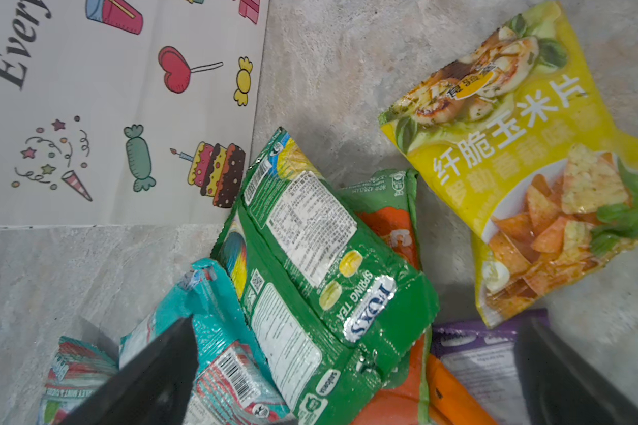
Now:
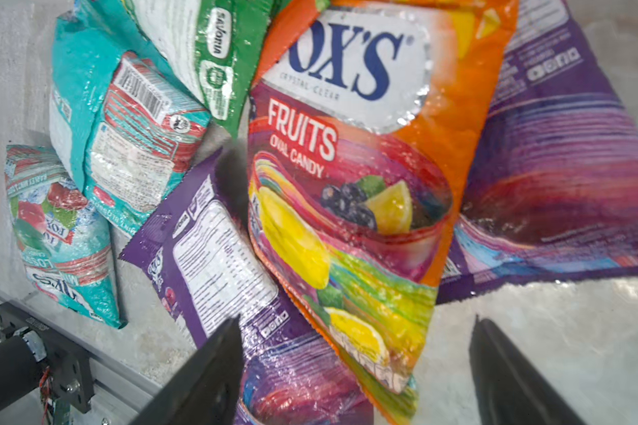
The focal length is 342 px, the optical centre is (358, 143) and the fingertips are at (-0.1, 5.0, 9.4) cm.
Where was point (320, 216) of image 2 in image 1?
out of view
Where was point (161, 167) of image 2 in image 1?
out of view
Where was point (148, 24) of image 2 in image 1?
[265, 340]
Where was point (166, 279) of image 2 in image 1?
out of view
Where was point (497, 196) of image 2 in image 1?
out of view
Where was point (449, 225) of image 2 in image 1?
out of view
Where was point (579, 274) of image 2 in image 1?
out of view
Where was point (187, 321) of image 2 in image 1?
out of view
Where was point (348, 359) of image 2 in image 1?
out of view
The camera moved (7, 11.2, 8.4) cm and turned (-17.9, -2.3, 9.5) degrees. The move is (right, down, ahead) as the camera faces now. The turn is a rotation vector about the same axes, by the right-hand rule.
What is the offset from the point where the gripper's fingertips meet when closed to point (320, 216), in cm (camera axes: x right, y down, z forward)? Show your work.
In image 1: out of view, so can't triangulate
Estimated depth: about 12.8 cm
Right of the camera = (x - centre x) * depth / focal length = (320 - 358) * 12.8 / 342 = -1.4 cm
Down from the camera = (y - centre y) * depth / focal length = (216 - 143) * 12.8 / 342 = 2.7 cm
Offset = (right, down, depth) - fingertips = (-1.4, 2.7, 12.8) - (-0.1, 5.0, 9.4) = (-1.3, -2.3, 3.4) cm
Would closing now pinch that exact spot? no
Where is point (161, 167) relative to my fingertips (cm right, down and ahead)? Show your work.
In image 1: out of view, so can't triangulate
Estimated depth: about 22.4 cm
Right of the camera = (x - centre x) * depth / focal length = (161 - 358) * 22.4 / 342 = -12.9 cm
Down from the camera = (y - centre y) * depth / focal length = (167 - 143) * 22.4 / 342 = 1.6 cm
Offset = (right, down, depth) - fingertips = (-12.9, 1.6, 22.4) - (-0.1, 5.0, 9.4) = (-12.8, -3.4, 13.0) cm
Would closing now pinch that exact spot? no
